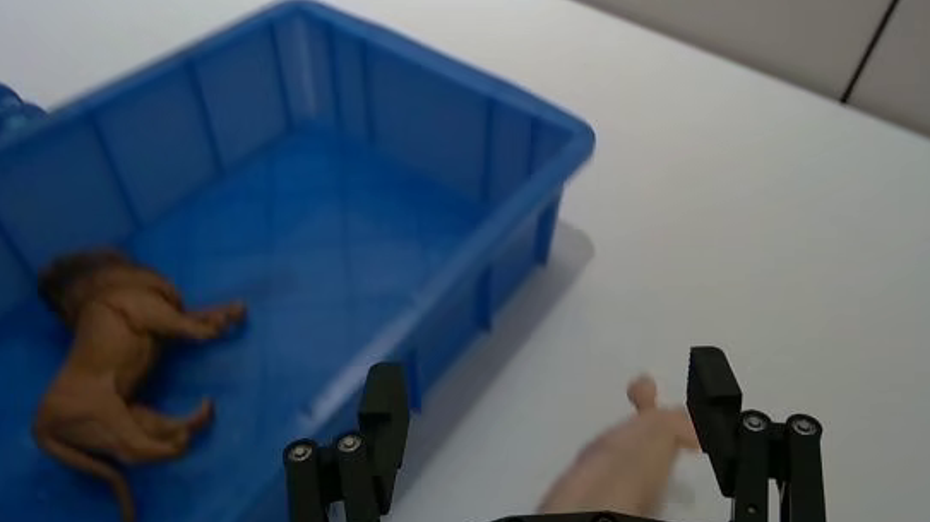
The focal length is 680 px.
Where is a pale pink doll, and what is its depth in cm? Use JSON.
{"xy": [615, 461], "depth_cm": 20.7}
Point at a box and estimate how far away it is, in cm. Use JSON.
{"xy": [446, 65], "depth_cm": 30.8}
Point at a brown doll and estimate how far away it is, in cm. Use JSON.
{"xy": [110, 355], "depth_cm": 22.8}
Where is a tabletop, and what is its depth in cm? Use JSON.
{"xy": [841, 235], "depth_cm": 36.1}
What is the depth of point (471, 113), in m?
0.31
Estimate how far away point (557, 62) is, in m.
0.45
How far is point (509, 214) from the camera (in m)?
0.25
